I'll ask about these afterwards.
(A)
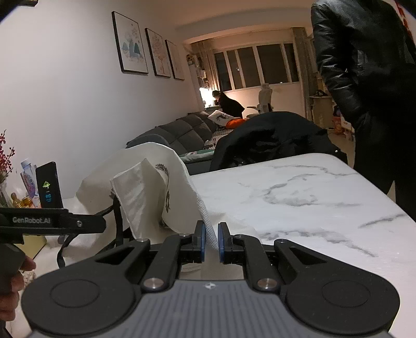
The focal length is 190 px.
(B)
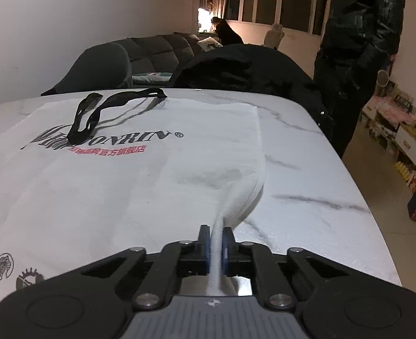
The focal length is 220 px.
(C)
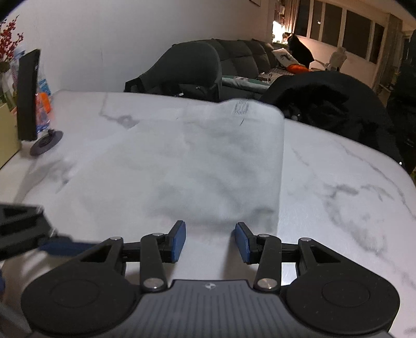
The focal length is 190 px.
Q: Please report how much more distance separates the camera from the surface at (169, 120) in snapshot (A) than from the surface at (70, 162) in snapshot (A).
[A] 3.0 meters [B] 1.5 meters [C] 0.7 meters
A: B
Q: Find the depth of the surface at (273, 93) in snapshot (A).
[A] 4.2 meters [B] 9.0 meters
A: A
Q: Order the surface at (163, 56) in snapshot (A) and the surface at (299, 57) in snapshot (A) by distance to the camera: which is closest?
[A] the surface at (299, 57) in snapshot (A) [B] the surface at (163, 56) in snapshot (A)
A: B
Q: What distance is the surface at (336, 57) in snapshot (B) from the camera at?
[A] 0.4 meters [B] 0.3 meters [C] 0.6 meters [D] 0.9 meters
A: D
